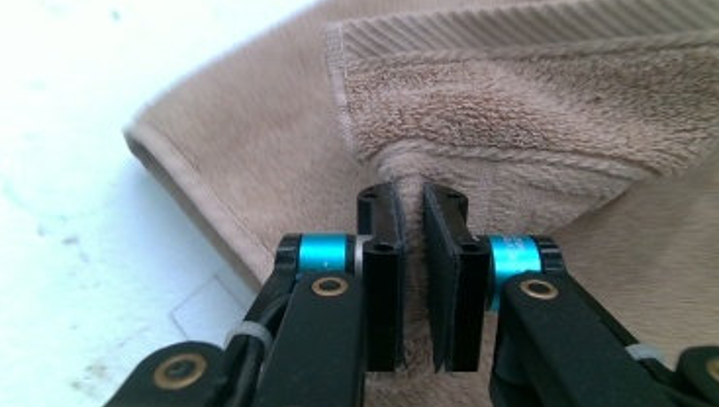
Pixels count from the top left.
**Question:** Depth of the mat seen at <230, 139> from the viewer? Measure in mm. Leave out the unit.
**Answer:** 162

**Question:** Would you say the towel seen at <498, 120> or the point at <271, 108> is farther from the camera?
**Answer:** point at <271, 108>

**Question:** What's the distance to the point at <676, 247> from the camera position? Measure in mm. Leave out the unit.
**Answer:** 155

**Question:** For the log: distance between the towel seen at <498, 120> and the mat seen at <230, 139>? Measure in mm. Leave out the unit.
**Answer:** 98

**Question:** i need the depth for the point at <484, 255>
Measure in mm. Leave out the unit.
**Answer:** 78

**Question:** Is the point at <688, 316> or the point at <539, 243> the nearer one?
**Answer:** point at <539, 243>

**Question:** What's the z-distance of the point at <539, 312> from the camera? Measure in mm. Leave out the unit.
**Answer:** 65

